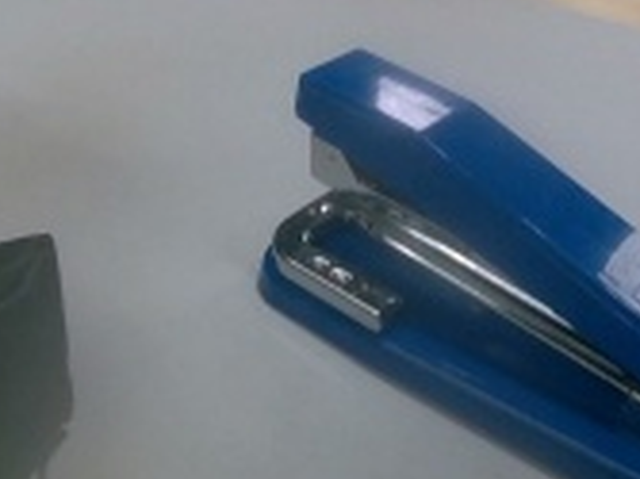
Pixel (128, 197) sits 28cm from the camera.
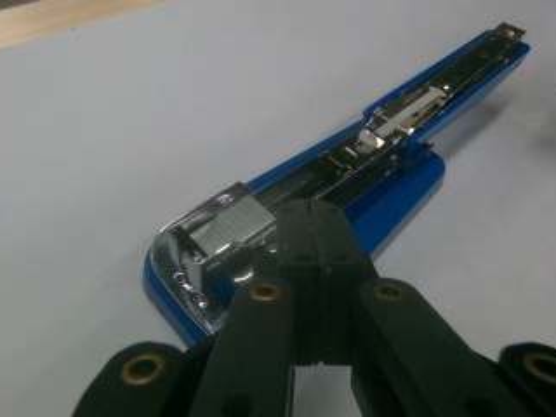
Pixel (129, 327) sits 12cm from the camera.
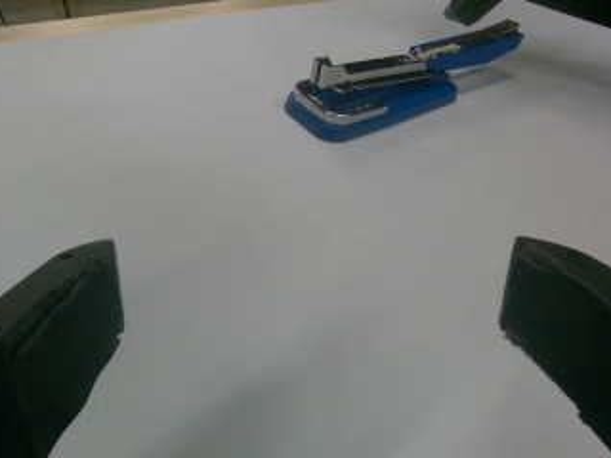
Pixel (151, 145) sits 24cm from the camera.
